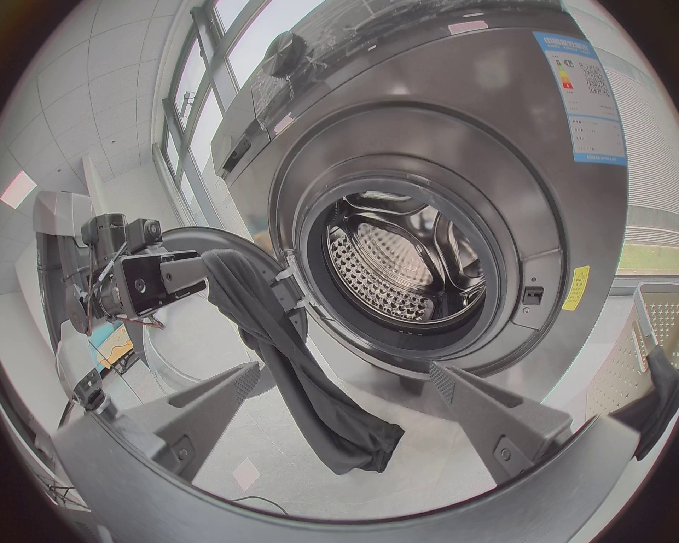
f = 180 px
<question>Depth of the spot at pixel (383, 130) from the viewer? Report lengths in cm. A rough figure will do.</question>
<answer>15 cm.</answer>
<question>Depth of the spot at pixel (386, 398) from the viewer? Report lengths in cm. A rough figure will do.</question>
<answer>50 cm.</answer>
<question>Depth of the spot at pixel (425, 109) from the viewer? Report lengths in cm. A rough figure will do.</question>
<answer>11 cm.</answer>
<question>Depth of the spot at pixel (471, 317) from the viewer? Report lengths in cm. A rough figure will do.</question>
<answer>25 cm.</answer>
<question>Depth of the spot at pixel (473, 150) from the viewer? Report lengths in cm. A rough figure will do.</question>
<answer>11 cm.</answer>
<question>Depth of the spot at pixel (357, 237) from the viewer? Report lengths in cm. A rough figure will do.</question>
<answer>60 cm.</answer>
